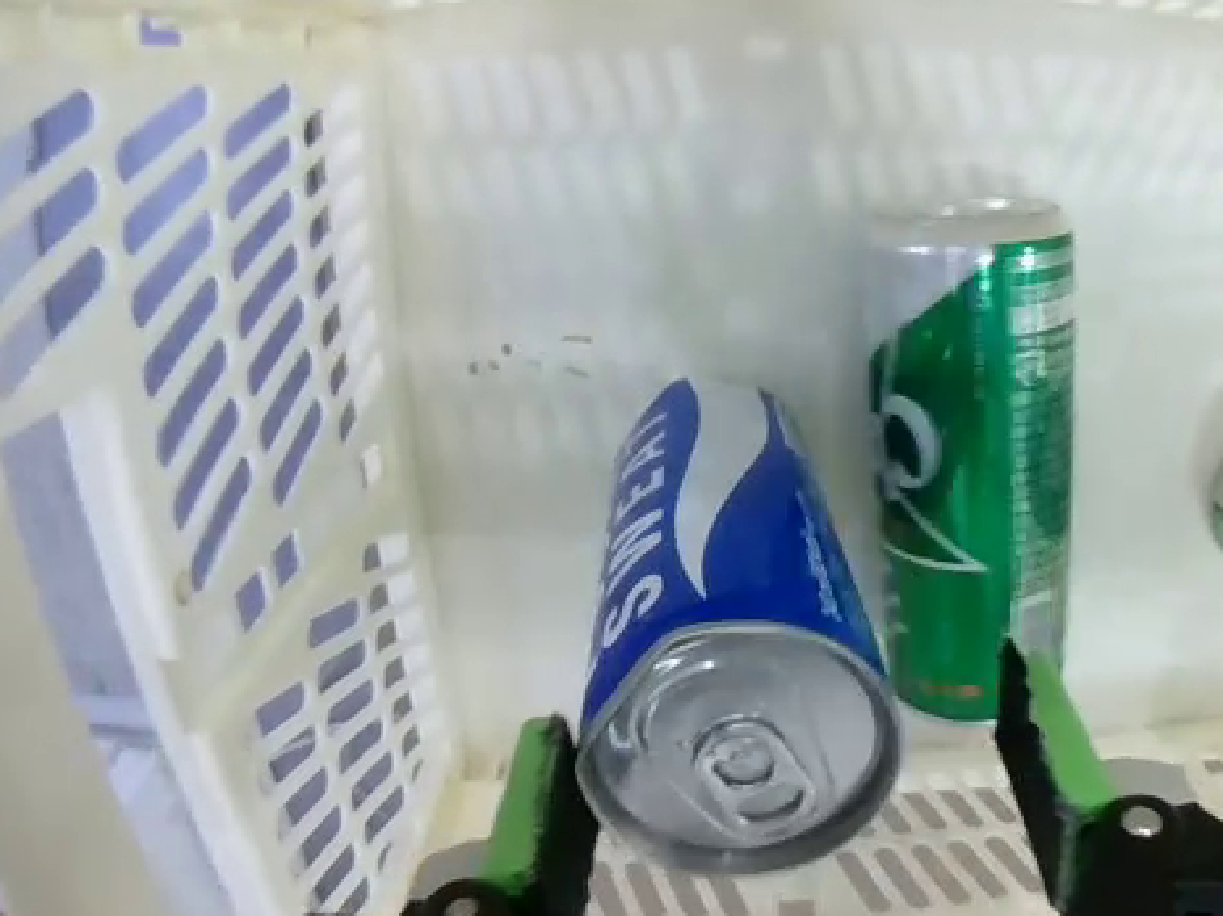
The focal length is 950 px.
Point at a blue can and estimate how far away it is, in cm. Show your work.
Position in the image: (723, 586)
Edges: (594, 625), (872, 625)
Span in pixels = 872 − 594 = 278 px
True span ≈ 4.7 cm
Depth = focal length × true span / span in pixels = 950 × 4.7 / 278 = 16.1 cm
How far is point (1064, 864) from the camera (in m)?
0.104
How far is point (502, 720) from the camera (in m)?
0.298
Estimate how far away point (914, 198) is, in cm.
24.4
